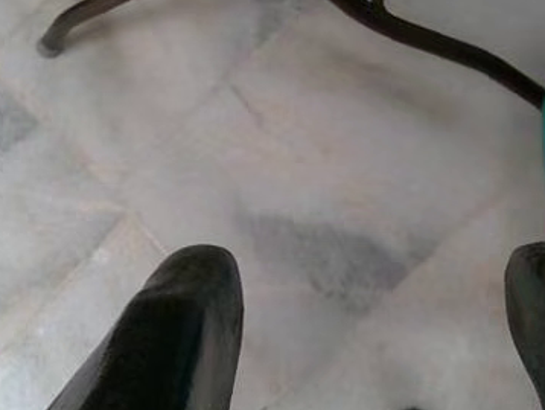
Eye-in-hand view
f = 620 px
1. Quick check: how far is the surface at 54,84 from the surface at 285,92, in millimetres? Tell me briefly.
Looks like 315 mm.
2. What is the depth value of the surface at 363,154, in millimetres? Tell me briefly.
The surface at 363,154 sits about 710 mm away.
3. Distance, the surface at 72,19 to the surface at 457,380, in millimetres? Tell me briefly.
~596 mm
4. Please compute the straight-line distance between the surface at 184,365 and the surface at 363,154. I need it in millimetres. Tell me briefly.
Somewhere around 660 mm.
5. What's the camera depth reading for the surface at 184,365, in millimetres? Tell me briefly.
64 mm, roughly.
